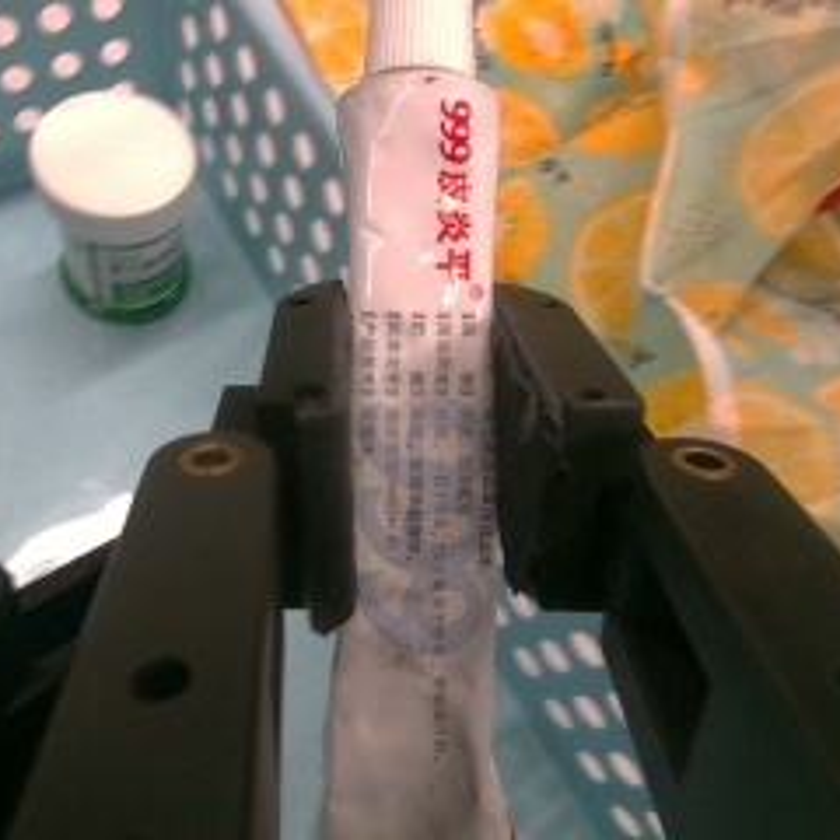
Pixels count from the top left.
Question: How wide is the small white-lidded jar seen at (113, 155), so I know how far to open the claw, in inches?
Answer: Around 1.3 in

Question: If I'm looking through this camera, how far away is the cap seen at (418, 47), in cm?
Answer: Around 9.2 cm

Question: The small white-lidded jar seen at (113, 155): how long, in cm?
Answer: Around 6.4 cm

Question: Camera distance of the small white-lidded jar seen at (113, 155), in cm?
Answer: Around 19.1 cm

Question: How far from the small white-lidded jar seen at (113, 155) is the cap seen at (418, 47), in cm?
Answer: Around 12.2 cm

